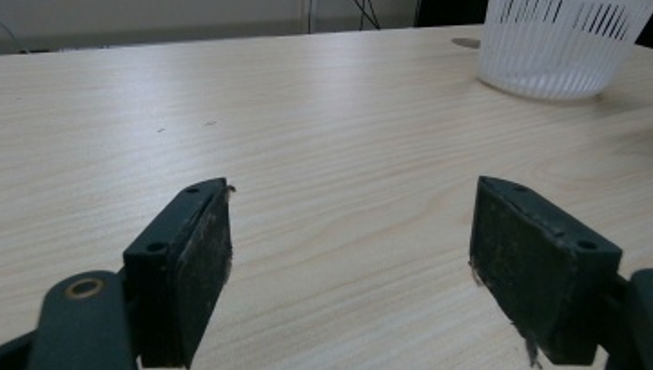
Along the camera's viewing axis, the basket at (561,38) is 331 mm out.
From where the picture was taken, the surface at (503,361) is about 145 mm away.
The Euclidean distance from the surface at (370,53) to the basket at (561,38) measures 190 mm.
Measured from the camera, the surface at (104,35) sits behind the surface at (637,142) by 1018 mm.
